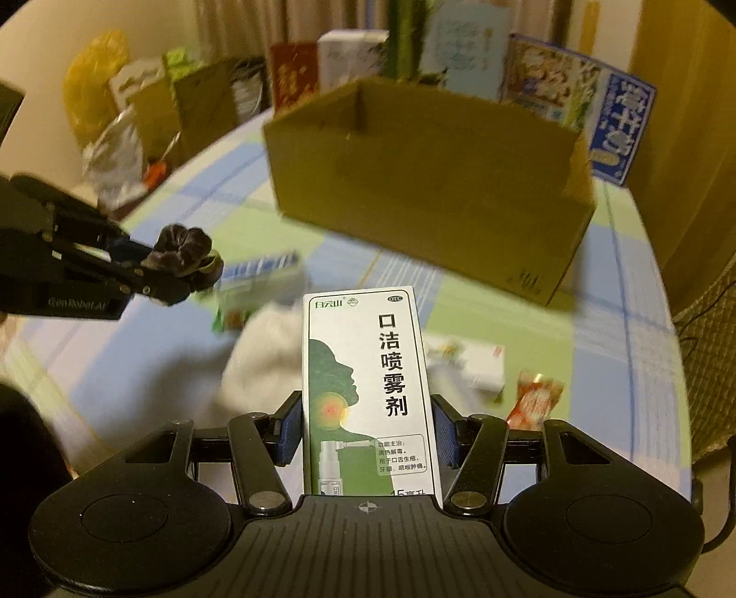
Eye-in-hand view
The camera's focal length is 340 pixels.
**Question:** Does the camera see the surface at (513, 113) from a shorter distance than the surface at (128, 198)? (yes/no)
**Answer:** Yes

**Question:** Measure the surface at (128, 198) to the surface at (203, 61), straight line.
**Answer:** 0.716 metres

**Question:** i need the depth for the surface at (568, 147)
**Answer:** 0.347 metres

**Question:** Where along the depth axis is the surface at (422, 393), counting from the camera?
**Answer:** 0.121 metres

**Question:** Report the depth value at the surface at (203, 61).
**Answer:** 1.023 metres

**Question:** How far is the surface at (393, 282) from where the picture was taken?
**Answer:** 0.340 metres

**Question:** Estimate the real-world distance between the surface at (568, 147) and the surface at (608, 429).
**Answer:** 0.338 metres

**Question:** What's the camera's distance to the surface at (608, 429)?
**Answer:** 0.235 metres

